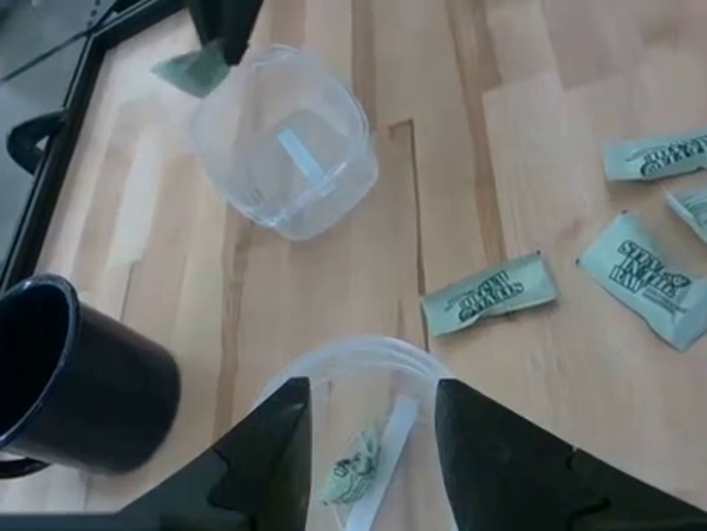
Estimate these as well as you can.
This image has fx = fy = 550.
> Robot, how far forward along the gripper's axis is the crumpled packet at (363, 462) from your fingertips (inches)?
Along the tool axis, the crumpled packet at (363, 462) sits beyond the tool tip by 4.5 in.
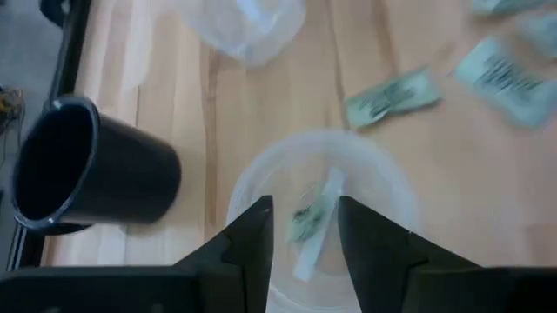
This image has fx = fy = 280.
> Robot, how far forward along the gripper's axis is the packet at (315, 221) from your fingertips (inches)?
Along the tool axis, the packet at (315, 221) sits beyond the tool tip by 3.0 in.
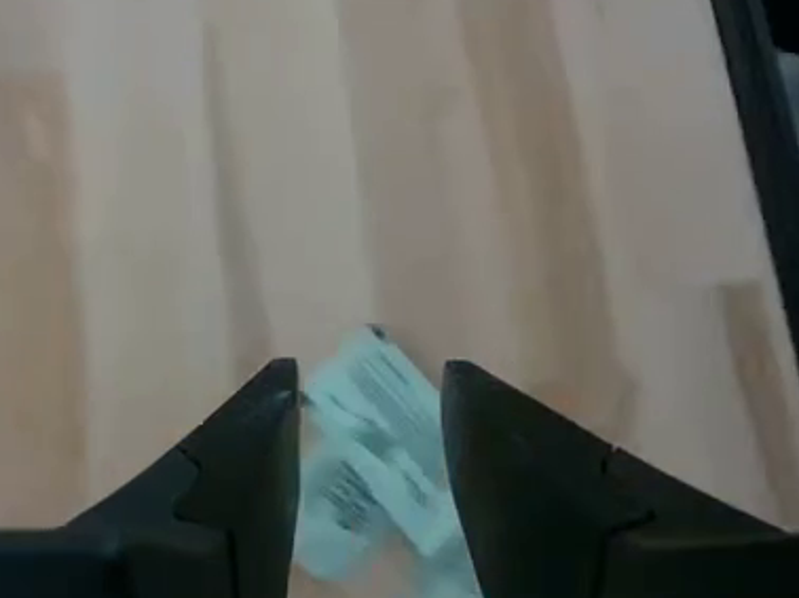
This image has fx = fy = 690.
> Robot, how far forward along the gripper's axis is the packet at (366, 455) from your fingertips (inches)?
Along the tool axis, the packet at (366, 455) sits beyond the tool tip by 2.9 in.
